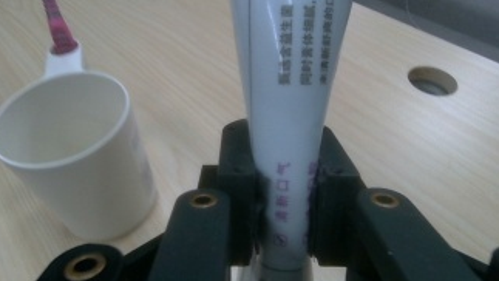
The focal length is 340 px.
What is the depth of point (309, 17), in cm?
6.2
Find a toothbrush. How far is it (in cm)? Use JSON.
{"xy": [68, 44], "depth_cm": 23.7}
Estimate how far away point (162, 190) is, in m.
0.270
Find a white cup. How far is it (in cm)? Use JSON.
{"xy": [64, 138], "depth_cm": 23.8}
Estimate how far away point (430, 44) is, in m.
0.406
